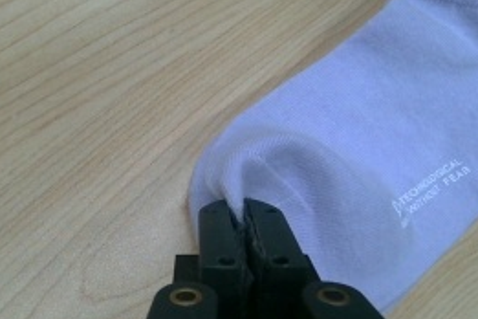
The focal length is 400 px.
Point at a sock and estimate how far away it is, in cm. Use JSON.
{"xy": [383, 147], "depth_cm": 14.3}
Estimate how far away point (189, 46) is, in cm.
15.9
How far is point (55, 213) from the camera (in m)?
0.13
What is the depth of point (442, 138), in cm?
15.0
